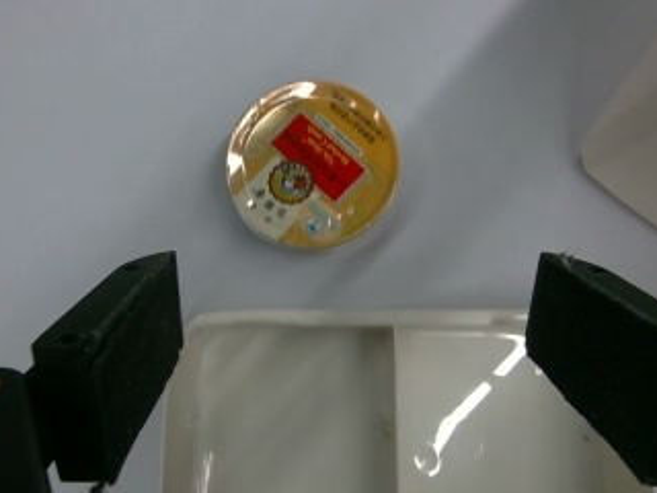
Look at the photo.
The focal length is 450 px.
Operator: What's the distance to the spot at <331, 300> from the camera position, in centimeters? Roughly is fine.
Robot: Approximately 19 cm.
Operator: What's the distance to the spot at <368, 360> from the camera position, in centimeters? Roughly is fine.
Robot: Approximately 19 cm.
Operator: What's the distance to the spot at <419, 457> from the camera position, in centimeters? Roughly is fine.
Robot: Approximately 18 cm.
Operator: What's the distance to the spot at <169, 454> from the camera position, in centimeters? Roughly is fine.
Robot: Approximately 18 cm.
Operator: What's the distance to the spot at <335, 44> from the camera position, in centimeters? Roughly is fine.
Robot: Approximately 21 cm.
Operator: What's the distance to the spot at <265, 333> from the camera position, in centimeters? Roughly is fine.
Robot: Approximately 19 cm.
